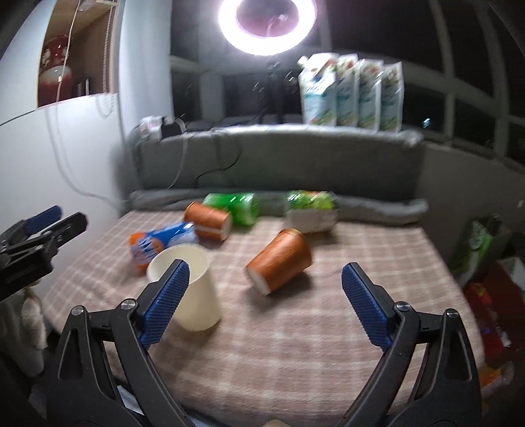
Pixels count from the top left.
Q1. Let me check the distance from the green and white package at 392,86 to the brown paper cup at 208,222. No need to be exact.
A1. About 60 centimetres

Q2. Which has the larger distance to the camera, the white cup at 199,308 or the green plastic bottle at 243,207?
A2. The green plastic bottle

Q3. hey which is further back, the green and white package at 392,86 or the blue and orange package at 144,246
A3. The green and white package

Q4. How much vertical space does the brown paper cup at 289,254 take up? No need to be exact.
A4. About 6 centimetres

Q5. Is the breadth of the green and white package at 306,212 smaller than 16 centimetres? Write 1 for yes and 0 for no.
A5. 1

